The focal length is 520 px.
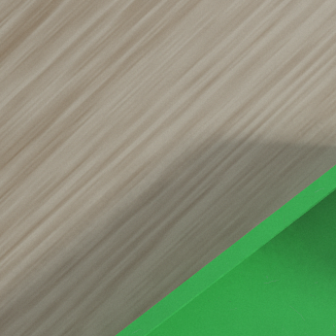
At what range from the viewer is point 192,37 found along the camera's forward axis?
0.948ft

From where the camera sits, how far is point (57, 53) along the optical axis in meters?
0.30

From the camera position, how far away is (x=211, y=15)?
0.948 feet

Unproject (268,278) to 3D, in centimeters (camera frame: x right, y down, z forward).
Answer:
(5.0, 5.5, 25.6)

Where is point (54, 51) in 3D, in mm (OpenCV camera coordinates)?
(-64, -66, 302)

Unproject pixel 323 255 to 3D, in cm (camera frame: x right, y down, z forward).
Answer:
(7.7, 4.4, 25.3)

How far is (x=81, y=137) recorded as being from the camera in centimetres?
29.0

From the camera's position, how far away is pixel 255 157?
271 mm

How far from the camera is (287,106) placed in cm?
27.3

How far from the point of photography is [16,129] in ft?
0.98

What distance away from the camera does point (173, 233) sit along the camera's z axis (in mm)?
272

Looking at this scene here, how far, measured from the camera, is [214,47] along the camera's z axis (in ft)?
0.94
